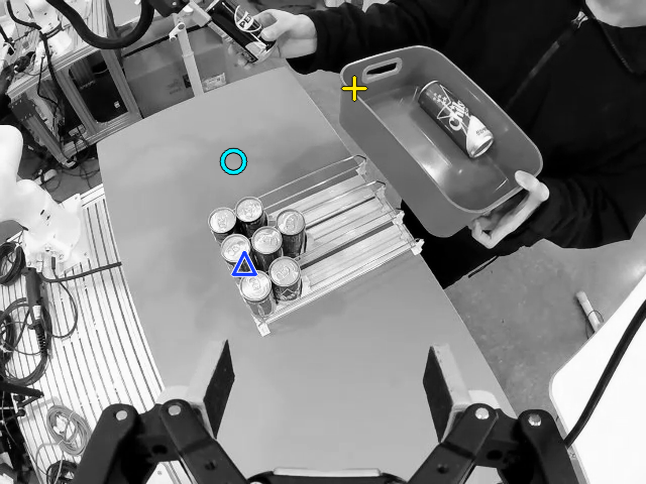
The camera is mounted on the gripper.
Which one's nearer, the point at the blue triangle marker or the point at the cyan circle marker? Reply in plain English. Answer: the point at the blue triangle marker
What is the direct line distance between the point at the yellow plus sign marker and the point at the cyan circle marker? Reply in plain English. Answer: About 16.5 in apart.
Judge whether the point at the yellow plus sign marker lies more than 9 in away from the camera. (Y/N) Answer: Y
